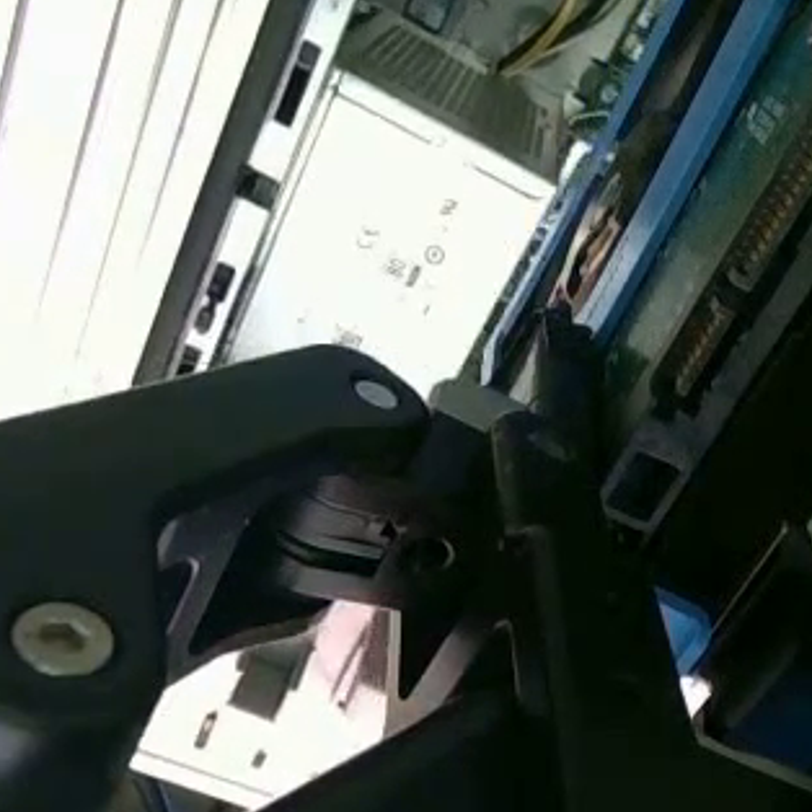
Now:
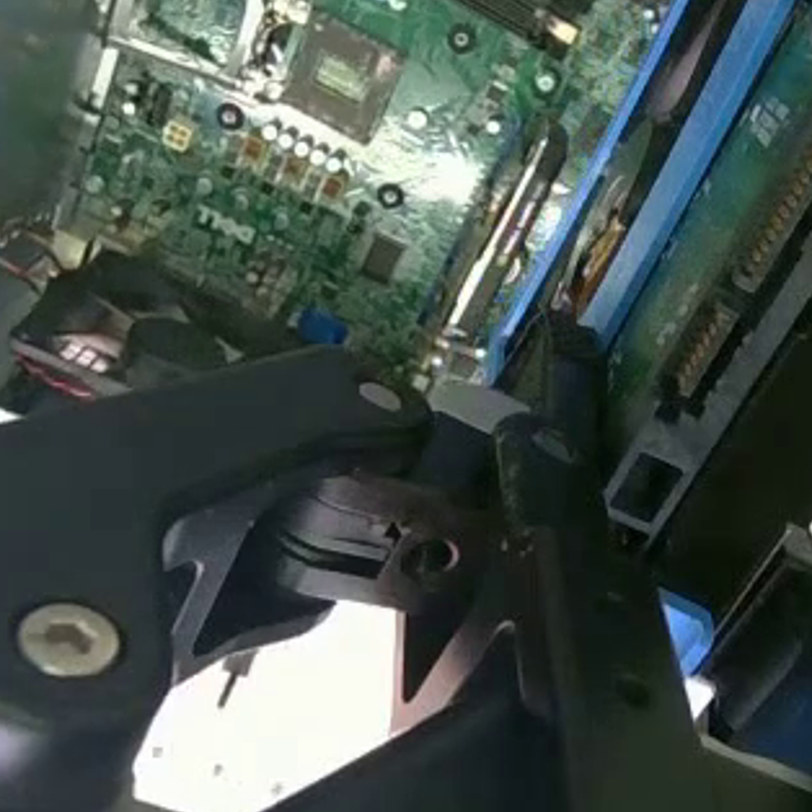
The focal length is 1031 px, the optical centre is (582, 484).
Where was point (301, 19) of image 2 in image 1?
hidden
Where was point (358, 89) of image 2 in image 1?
hidden
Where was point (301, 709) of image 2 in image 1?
hidden
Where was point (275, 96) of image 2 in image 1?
hidden
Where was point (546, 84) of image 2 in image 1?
out of view
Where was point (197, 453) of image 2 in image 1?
on the gripper
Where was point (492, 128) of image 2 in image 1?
out of view
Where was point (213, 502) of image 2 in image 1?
on the gripper
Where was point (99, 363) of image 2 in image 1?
hidden
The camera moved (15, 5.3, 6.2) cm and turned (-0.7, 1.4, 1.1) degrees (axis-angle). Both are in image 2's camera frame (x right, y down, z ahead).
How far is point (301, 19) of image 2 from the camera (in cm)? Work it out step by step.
In image 1: hidden, so can't triangulate
Depth ≈ 41.8 cm
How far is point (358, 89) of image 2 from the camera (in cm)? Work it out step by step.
In image 1: hidden, so can't triangulate
Depth ≈ 43.3 cm
